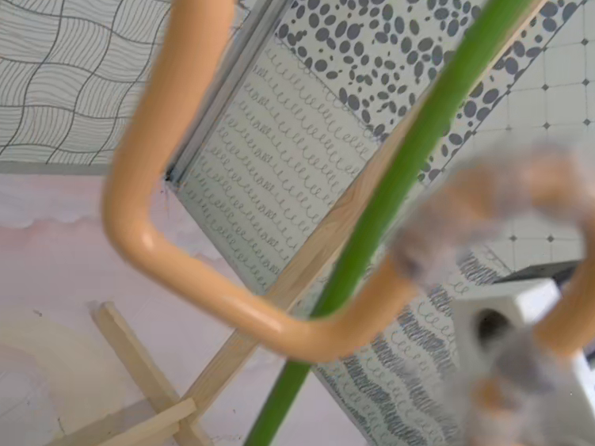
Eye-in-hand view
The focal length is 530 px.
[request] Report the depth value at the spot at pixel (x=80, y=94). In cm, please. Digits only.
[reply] 67.3
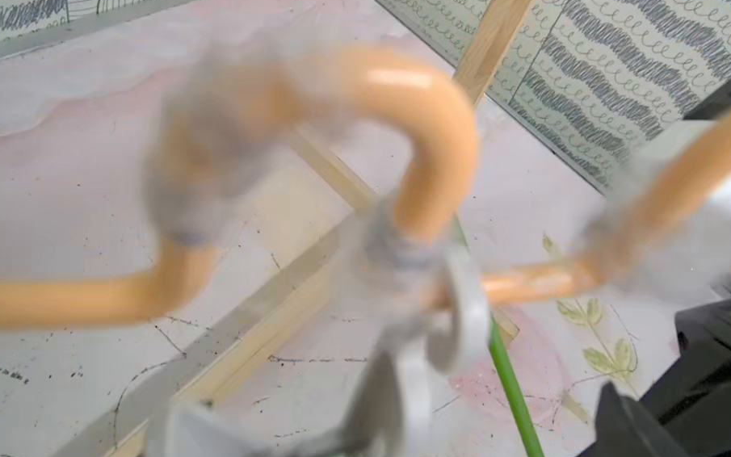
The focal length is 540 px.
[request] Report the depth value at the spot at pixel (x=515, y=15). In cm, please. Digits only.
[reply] 31.6
